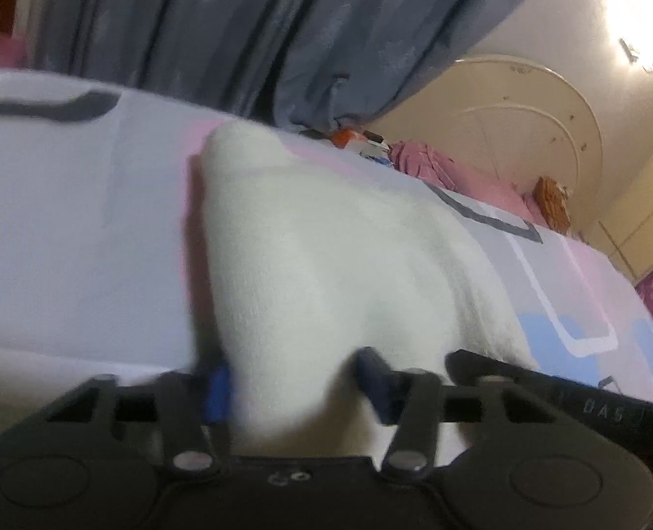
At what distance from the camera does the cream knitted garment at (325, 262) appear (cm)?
16.9

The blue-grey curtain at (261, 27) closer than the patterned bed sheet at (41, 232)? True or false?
False.

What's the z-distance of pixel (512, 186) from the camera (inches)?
64.8

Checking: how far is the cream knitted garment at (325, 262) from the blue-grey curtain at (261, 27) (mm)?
1019

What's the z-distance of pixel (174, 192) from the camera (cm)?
20.0

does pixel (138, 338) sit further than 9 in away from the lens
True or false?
False.

